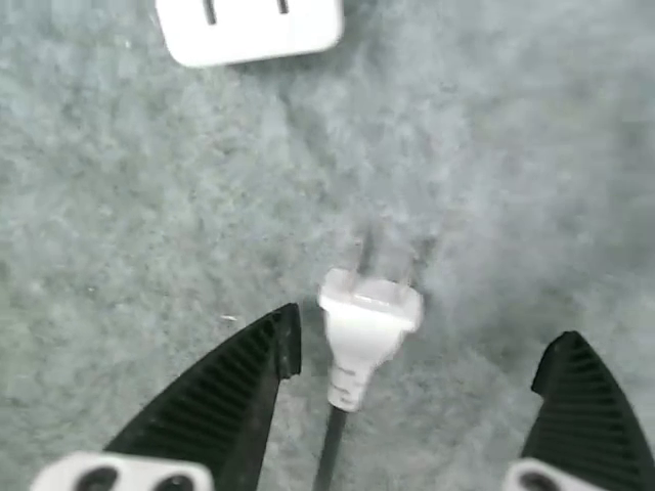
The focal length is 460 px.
Can you estimate how far the white plug located at (370, 308) is from the point at (576, 409)?
Answer:
2.0 inches
What's the depth to the point at (174, 45)?
Answer:
3.2 inches
Can you tell how far the point at (29, 194) is from the camera?
Answer:
4.4 inches
Which of the point at (34, 410) and the white plug located at (370, 308) is the camera farther from?
Answer:
the point at (34, 410)
Give the 3D distance separating the point at (29, 194) and the point at (34, 410).
Answer:
2.8 inches
Determine the distance from the point at (146, 190) to the point at (629, 355).
Answer:
5.3 inches
Give me the depth of the point at (552, 187).
Answer:
4.3 inches
Kindly provide the distance between the point at (174, 45) and the point at (552, 187).
Answer:
3.4 inches
